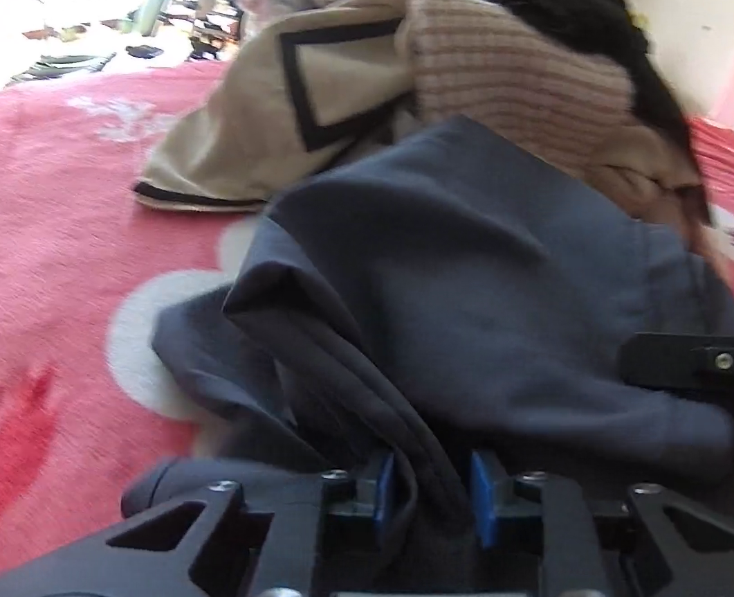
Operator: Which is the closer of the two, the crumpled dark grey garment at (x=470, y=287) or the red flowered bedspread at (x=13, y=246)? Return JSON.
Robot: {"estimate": "crumpled dark grey garment"}
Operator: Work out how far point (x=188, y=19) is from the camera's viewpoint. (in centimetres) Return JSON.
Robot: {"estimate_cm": 192.0}
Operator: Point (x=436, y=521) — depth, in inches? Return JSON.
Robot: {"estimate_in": 5.2}
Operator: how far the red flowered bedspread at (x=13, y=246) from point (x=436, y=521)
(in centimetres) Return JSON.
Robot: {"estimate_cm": 30.6}
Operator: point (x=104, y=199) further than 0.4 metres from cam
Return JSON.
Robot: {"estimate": false}
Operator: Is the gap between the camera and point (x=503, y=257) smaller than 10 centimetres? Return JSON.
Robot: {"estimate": false}
